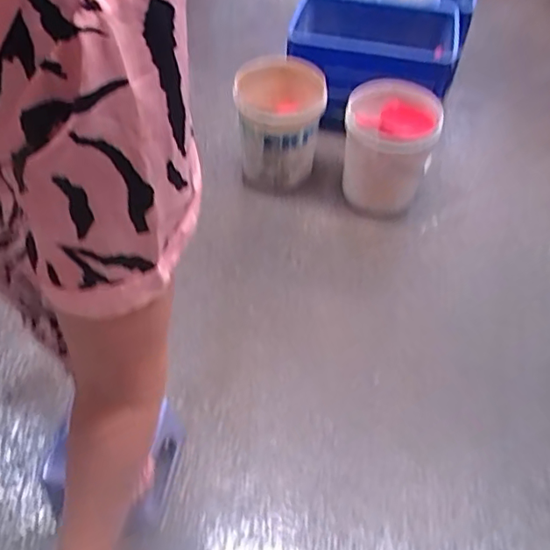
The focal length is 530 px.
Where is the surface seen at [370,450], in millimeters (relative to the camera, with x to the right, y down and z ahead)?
(252, 462, 1407)

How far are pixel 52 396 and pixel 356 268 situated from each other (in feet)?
3.21

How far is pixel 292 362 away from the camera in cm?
154.2

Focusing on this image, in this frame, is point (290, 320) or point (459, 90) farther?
point (459, 90)

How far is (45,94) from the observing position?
19.0 centimetres

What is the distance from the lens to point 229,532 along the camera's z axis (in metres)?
1.23

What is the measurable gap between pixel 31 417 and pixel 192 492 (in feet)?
1.51

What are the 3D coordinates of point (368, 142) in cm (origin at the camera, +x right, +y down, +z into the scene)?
(28.6, -40.7, 164.1)

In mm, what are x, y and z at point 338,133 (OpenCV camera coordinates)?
(222, -494, 1868)

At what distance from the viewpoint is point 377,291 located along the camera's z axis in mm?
1693

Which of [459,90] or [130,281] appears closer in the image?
[130,281]

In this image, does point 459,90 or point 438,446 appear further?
point 459,90

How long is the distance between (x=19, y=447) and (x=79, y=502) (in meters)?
1.04

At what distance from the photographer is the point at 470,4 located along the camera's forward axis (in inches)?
76.12

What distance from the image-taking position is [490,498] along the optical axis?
132.2 cm

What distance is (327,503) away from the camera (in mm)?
1298

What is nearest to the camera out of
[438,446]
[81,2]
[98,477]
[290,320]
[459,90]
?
[81,2]

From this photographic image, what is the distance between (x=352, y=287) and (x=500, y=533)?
0.78 metres

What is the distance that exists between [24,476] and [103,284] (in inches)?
47.27

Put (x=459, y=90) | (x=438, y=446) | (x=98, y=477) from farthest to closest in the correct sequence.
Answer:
(x=459, y=90) → (x=438, y=446) → (x=98, y=477)

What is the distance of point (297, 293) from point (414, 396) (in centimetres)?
46.4

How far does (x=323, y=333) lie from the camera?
5.290ft

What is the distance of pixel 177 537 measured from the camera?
123.6 cm
